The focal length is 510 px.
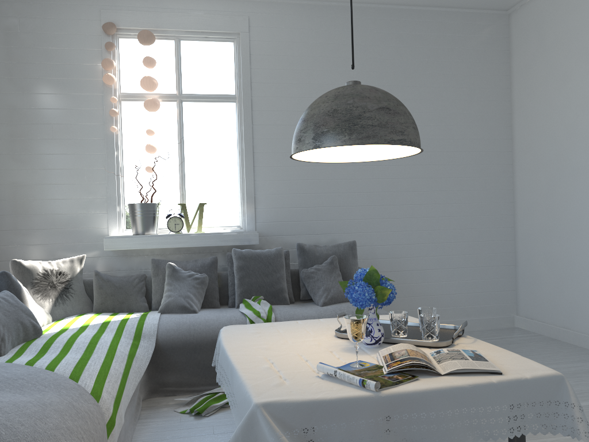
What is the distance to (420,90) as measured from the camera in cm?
576

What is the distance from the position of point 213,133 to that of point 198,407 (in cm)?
292

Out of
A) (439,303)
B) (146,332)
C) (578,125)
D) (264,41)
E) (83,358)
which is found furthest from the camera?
(439,303)

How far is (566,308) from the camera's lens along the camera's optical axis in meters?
5.17

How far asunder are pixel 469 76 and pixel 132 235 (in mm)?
4137

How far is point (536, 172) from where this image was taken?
5565 millimetres

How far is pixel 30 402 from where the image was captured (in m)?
2.24

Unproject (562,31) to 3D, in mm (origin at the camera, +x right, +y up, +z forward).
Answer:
(2681, 1991, 5107)

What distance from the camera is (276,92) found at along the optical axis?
5.45 meters

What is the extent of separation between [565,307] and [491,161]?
181cm

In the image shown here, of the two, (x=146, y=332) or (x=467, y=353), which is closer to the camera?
(x=467, y=353)

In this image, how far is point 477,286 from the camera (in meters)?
5.90

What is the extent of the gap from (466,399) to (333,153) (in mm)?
1358

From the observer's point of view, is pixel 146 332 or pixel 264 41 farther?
pixel 264 41

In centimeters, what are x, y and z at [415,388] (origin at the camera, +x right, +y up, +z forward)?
(41, -53, 171)

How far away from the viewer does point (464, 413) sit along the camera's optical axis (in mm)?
1722

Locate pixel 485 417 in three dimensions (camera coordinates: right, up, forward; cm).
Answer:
(65, -64, 174)

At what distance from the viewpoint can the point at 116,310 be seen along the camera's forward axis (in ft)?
15.2

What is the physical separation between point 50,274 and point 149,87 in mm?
2012

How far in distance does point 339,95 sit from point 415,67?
3993mm

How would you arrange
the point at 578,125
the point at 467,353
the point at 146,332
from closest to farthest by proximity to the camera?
the point at 467,353 → the point at 146,332 → the point at 578,125

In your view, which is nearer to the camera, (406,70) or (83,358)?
(83,358)

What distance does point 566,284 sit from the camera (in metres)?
5.16
